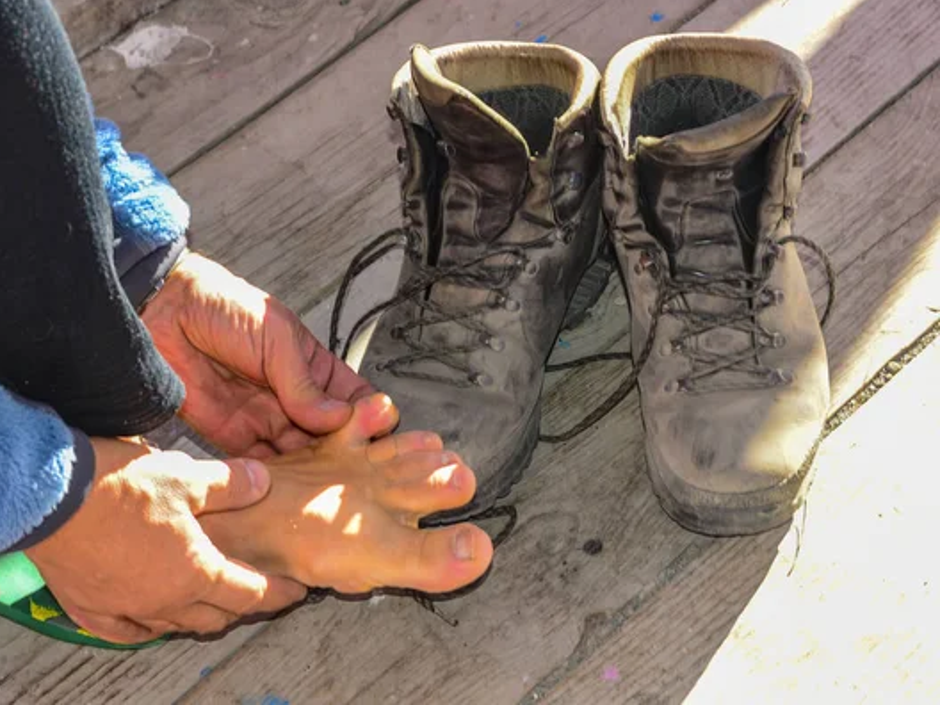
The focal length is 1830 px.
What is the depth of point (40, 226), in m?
0.842
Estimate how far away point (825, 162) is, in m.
1.184
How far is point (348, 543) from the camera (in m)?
1.010
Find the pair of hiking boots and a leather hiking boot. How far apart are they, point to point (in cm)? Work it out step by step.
Pair of hiking boots: at (552, 235), depth ≈ 109.2 cm
Leather hiking boot: at (716, 275), depth ≈ 105.8 cm
Gap in the image plane ≈ 9.5 cm
Depth gap = 109.2 - 105.8 = 3.4 cm
Straight-line distance = √(gap in the image plane² + depth gap²) = √(9.5² + 3.4²) = 10.1 cm
